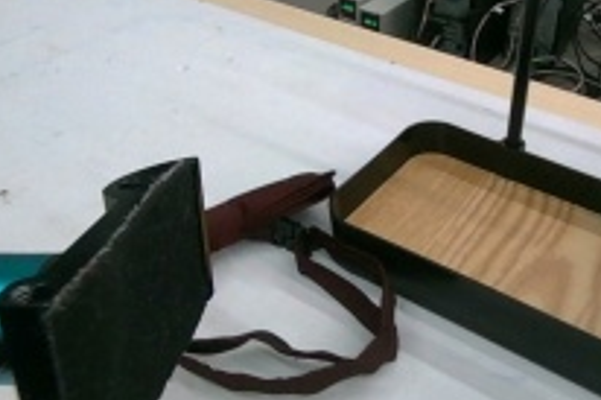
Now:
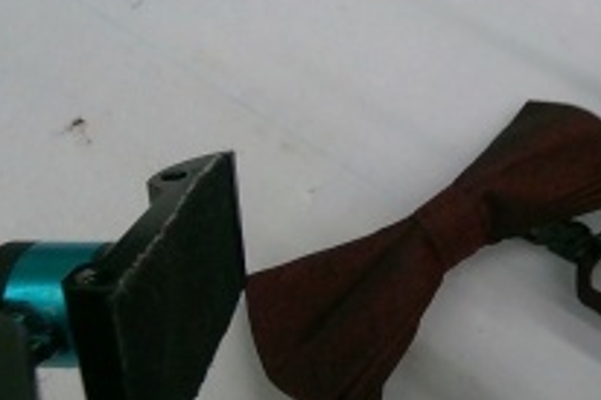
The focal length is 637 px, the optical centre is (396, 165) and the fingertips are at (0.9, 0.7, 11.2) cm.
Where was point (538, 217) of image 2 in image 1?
[266, 214]
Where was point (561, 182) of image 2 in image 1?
[279, 193]
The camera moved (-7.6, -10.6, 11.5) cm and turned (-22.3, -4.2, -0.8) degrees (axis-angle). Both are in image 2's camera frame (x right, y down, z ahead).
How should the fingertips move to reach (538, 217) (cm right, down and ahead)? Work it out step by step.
Same point in image 1: (266, 214)
Lens distortion: small
With the camera's turn undone = (266, 214) rotated by (22.3, 4.2, 0.8) degrees = (311, -41)
Parallax in y = -41 - 217 = -258 px
Pixels from centre = -41 - 165 = -206 px
Depth = (focal length * move down - pixels from centre * move ahead) / parallax = (637 * (-10.6) - (-206) * 11.5) / (-258) = (-6752.2 - (-2369)) / (-258) = -4383.2 / (-258) = 17.0 cm
Right of the camera = (x - centre x) * depth / focal length = (538 - 396) * 17.0 / 637 = 3.8 cm
Down from the camera = (y - centre y) * depth / focal length = (217 - 165) * 17.0 / 637 = 1.4 cm
From the fingertips = (right, down, depth) - fingertips = (3.8, 1.4, 17.0) - (0.9, 0.7, 11.2) = (2.9, 0.7, 5.8) cm
Is that point where the fingertips would close? no
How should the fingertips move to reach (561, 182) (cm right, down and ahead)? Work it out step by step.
Same point in image 1: (279, 193)
Lens distortion: small
With the camera's turn undone = (279, 193) rotated by (22.3, 4.2, 0.8) degrees = (323, -65)
Parallax in y = -65 - 182 = -247 px
Pixels from centre = -65 - 165 = -230 px
Depth = (focal length * move down - pixels from centre * move ahead) / parallax = (637 * (-10.6) - (-230) * 11.5) / (-247) = (-6752.2 - (-2645)) / (-247) = -4107.2 / (-247) = 16.6 cm
Right of the camera = (x - centre x) * depth / focal length = (561 - 396) * 16.6 / 637 = 4.3 cm
Down from the camera = (y - centre y) * depth / focal length = (182 - 165) * 16.6 / 637 = 0.4 cm
From the fingertips = (right, down, depth) - fingertips = (4.3, 0.4, 16.6) - (0.9, 0.7, 11.2) = (3.4, -0.3, 5.4) cm
Is that point where the fingertips would close? no
